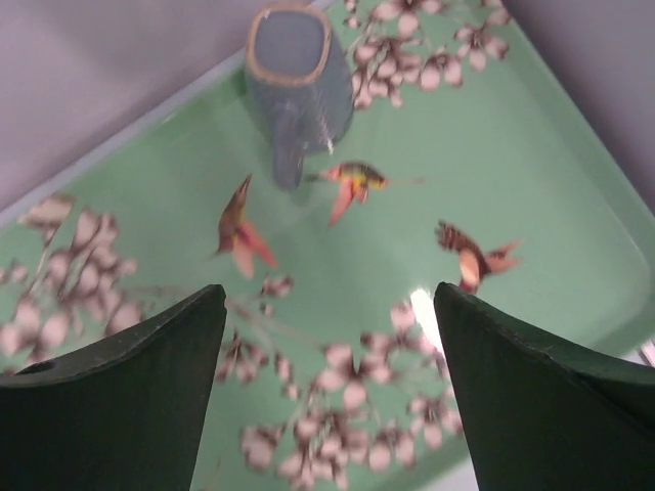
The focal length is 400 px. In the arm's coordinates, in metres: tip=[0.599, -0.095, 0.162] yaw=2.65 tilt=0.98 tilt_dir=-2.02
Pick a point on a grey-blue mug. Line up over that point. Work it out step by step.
Grey-blue mug: pixel (298, 86)
Spot straight below the gripper: (342, 288)
Offset right in the picture ≈ -0.018 m
Offset up in the picture ≈ 0.102 m
Picture right, in the arm's axes = (cos(yaw), sin(yaw)) = (cos(2.65), sin(2.65)) = (-0.882, 0.472)
Picture up, in the arm's axes = (-sin(yaw), cos(yaw)) = (-0.472, -0.882)
Move = offset right × picture right + offset up × picture up = -0.018 × (-0.882, 0.472) + 0.102 × (-0.472, -0.882) = (-0.032, -0.098) m
Goal = tip + move = (0.599, -0.095) + (-0.032, -0.098) = (0.567, -0.193) m
Length of the move = √((-0.032)² + (-0.098)²) = 0.103 m
Already lined up (within 0.02 m)? 0.103 ≥ 0.02, so no
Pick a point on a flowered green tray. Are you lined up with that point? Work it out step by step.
Flowered green tray: pixel (532, 205)
Spot straight below the gripper: (342, 288)
Offset right in the picture ≈ 0.133 m
Offset up in the picture ≈ 0.058 m
Picture right, in the arm's axes = (cos(yaw), sin(yaw)) = (cos(2.65), sin(2.65)) = (-0.882, 0.472)
Picture up, in the arm's axes = (-sin(yaw), cos(yaw)) = (-0.472, -0.882)
Move = offset right × picture right + offset up × picture up = 0.133 × (-0.882, 0.472) + 0.058 × (-0.472, -0.882) = (-0.145, 0.012) m
Goal = tip + move = (0.599, -0.095) + (-0.145, 0.012) = (0.454, -0.083) m
Length of the move = √((-0.145)² + 0.012²) = 0.145 m
Lined up (within 0.02 m)? 0.145 ≥ 0.02, so no
